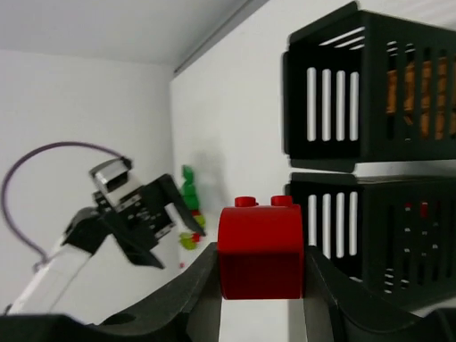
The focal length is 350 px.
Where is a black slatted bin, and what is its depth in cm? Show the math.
Pixel: (367, 86)
Edges: (387, 16), (387, 161)
Apparent span = 161 − 16 = 145 px
Real span ≈ 7.2 cm
Distance from the camera = focal length × real span ÷ apparent span = 350 × 7.2 ÷ 145 = 17.4 cm
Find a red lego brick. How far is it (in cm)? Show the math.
Pixel: (260, 237)
Edges: (260, 206), (260, 298)
Apparent span = 298 − 206 = 92 px
Real span ≈ 3.7 cm
Distance from the camera = focal length × real span ÷ apparent span = 350 × 3.7 ÷ 92 = 14.1 cm
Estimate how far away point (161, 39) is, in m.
0.799
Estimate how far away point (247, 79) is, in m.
0.538
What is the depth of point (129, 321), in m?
0.072
